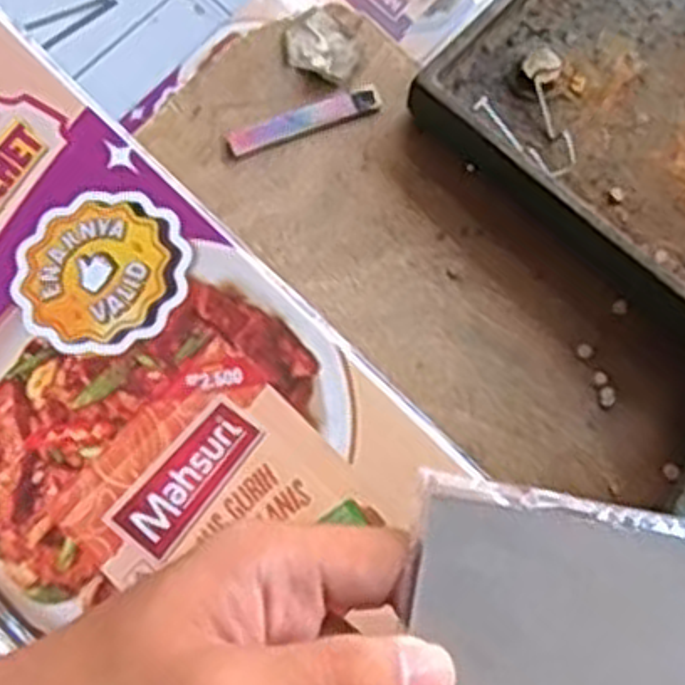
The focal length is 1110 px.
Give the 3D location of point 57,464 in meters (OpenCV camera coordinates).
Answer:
(-0.090, 0.038, 0.355)

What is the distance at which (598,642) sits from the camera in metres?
0.282

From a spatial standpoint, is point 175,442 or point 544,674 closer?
point 544,674

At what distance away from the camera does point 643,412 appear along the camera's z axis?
0.365 meters

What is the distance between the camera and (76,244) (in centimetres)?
36.8

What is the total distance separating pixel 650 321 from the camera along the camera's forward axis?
371 mm

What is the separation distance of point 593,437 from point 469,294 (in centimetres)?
6.2

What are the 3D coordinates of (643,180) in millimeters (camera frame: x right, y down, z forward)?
(102, -55, 370)

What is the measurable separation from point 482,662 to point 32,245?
0.197m

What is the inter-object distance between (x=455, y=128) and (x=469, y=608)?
0.567 ft

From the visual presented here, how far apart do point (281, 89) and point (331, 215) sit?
51 millimetres

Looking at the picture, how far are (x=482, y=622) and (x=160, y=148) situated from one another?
195 mm

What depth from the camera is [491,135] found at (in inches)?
14.22

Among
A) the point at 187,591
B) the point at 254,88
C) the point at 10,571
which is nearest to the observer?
the point at 187,591

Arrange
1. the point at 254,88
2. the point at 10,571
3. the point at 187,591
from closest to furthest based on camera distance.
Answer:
1. the point at 187,591
2. the point at 10,571
3. the point at 254,88

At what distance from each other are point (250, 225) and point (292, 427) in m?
0.072

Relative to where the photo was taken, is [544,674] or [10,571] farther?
[10,571]

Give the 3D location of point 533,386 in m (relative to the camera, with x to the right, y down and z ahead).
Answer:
(0.063, 0.015, 0.369)

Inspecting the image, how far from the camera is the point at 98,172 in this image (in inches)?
14.63

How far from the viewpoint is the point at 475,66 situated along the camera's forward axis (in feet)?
1.241

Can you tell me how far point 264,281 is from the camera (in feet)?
1.193

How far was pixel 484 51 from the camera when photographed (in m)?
0.379

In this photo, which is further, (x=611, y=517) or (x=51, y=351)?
(x=51, y=351)
